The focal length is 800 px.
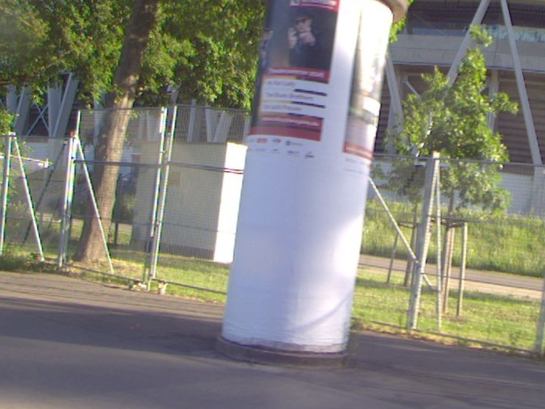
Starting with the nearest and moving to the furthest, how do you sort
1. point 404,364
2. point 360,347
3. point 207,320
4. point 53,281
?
point 404,364 < point 360,347 < point 207,320 < point 53,281

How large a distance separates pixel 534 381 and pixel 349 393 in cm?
276

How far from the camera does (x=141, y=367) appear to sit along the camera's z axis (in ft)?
24.3

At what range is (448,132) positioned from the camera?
14.4 m

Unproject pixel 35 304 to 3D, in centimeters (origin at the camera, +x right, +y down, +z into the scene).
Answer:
(-314, 131, 1104)

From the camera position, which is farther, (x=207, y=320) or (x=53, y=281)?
(x=53, y=281)

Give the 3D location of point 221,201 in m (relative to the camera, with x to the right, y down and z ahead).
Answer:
(-1.47, -0.05, 24.58)

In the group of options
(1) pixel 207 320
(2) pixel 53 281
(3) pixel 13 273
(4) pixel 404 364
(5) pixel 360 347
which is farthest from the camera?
(3) pixel 13 273

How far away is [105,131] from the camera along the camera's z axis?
1834cm

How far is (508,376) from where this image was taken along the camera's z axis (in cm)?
884

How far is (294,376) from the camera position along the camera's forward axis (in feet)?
25.1

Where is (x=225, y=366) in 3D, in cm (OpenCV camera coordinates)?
(-45, 152, 782)

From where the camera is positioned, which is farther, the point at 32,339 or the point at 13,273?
the point at 13,273

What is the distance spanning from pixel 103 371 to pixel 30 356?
0.79m

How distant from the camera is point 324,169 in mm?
8130

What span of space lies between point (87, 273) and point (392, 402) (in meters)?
10.8

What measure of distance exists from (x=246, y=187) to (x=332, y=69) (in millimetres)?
1475

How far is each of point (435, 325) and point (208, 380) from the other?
677 cm

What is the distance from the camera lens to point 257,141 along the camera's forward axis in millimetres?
8362

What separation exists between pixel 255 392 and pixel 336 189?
2353 millimetres

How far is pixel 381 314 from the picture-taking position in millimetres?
13876

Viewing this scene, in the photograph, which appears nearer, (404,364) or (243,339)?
(243,339)

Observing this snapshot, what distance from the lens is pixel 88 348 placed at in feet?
26.8
